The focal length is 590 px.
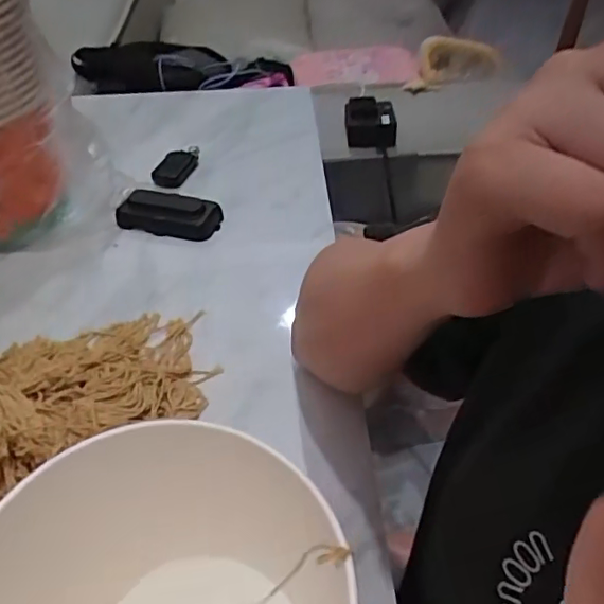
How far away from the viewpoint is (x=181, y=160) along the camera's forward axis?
69.2cm

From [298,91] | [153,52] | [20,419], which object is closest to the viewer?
[20,419]

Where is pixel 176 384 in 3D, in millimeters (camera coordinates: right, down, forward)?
(-99, 65, 464)

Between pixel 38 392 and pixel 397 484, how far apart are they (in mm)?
803

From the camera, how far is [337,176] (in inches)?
32.71

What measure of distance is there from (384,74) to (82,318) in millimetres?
892

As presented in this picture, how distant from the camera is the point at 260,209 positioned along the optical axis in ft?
2.128

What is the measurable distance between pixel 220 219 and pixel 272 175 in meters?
0.100

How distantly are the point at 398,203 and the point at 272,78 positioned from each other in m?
0.369

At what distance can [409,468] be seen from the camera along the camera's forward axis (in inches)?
42.26

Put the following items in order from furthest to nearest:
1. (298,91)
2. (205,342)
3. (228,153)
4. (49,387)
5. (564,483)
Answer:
(298,91), (228,153), (205,342), (49,387), (564,483)

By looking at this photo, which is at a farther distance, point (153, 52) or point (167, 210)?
point (153, 52)

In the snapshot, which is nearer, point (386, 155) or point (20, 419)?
point (20, 419)

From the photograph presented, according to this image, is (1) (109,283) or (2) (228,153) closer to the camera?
(1) (109,283)

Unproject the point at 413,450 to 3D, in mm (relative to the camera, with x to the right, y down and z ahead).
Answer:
(208, 277, 1096)

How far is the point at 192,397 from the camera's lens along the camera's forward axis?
46.0 cm

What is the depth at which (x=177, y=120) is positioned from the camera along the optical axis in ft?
2.498

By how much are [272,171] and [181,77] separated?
0.483 m

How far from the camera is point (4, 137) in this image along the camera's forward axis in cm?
51.7

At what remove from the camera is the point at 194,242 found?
1.972 ft

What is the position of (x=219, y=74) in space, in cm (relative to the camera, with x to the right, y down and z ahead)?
(-14.0, -38.7, 100.4)

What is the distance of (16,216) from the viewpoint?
0.571 m

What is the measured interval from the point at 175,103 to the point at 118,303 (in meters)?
0.371
